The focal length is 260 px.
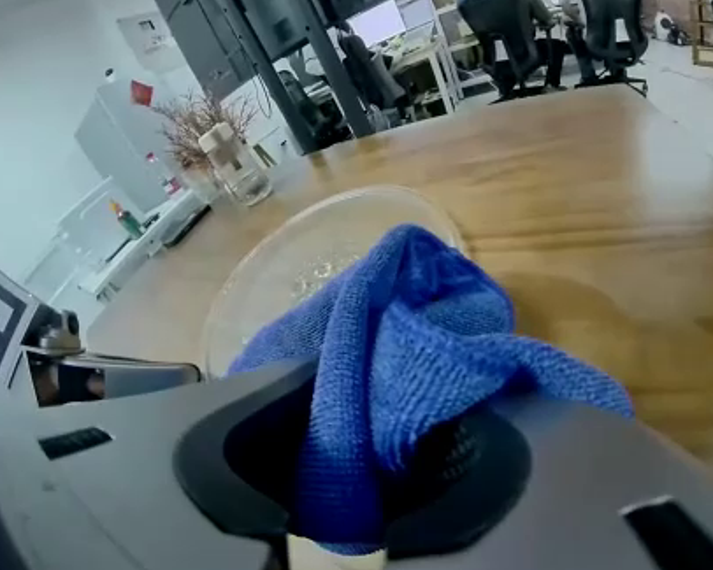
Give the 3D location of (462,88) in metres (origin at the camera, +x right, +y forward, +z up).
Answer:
(1.126, 2.158, 2.012)

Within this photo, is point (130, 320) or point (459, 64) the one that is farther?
point (459, 64)

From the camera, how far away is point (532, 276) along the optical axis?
5.74 inches

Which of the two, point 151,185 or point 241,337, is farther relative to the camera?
point 151,185

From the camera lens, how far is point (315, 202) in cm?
35.5

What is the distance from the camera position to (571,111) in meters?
0.221

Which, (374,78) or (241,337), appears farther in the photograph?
(374,78)

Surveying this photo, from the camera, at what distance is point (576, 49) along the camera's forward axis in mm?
1148

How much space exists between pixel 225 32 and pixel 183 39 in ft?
0.998

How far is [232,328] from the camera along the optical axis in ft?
0.804

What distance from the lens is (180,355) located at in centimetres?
26.6

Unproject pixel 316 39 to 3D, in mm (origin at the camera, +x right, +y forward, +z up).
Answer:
(-98, 444, 556)

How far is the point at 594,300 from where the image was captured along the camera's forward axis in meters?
0.117

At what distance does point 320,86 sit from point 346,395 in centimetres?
291.2

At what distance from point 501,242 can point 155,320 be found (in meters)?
0.449

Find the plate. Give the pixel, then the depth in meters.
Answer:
(299, 265), 0.258 meters

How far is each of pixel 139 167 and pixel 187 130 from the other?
4.026ft

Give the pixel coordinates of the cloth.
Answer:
(397,344)

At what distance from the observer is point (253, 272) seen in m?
0.290
